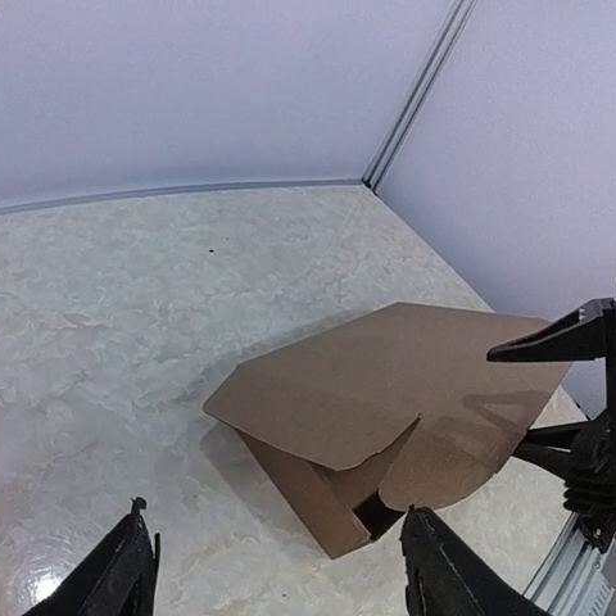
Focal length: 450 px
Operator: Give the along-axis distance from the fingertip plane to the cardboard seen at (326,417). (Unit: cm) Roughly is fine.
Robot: Approx. 18 centimetres.
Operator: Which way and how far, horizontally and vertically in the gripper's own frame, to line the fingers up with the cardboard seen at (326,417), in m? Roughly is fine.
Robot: It's 0.04 metres to the right and 0.12 metres down.
